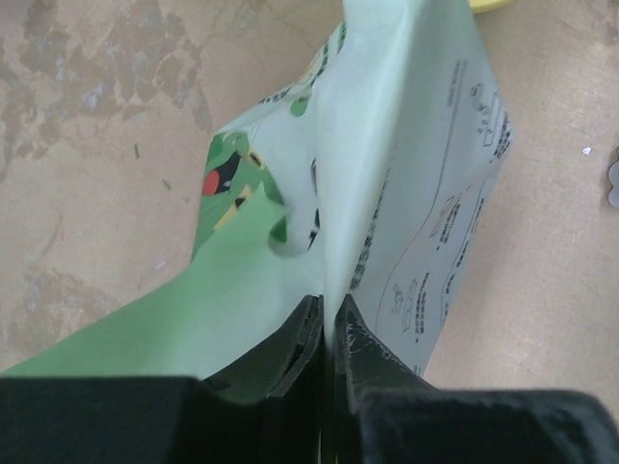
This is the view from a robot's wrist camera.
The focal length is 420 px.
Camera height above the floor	12 in
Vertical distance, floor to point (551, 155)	0 in
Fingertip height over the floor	6 in
